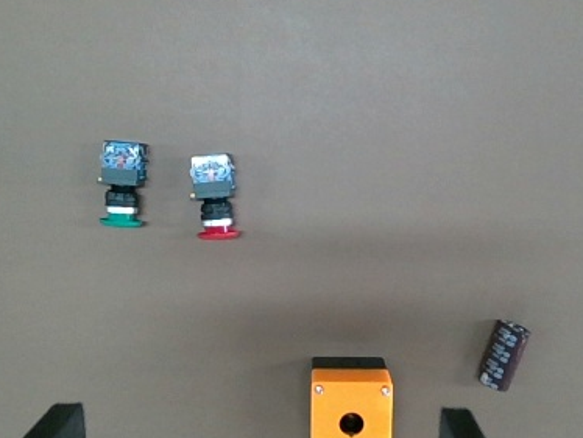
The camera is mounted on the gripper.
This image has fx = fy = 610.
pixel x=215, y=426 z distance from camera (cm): 60.9
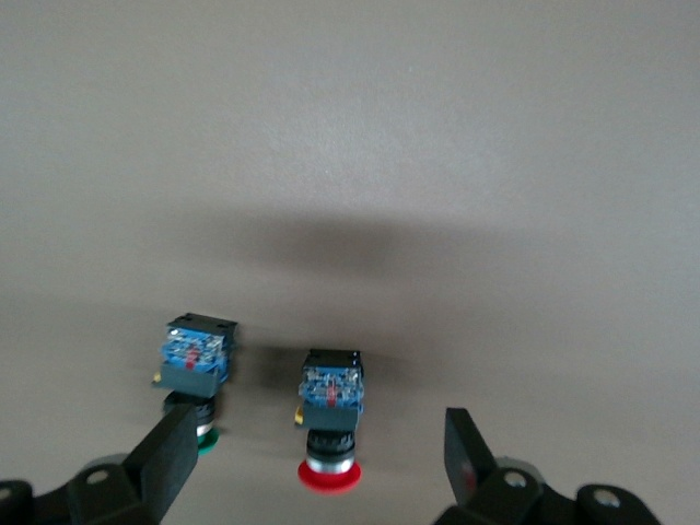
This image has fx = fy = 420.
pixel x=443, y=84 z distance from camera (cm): 23.7
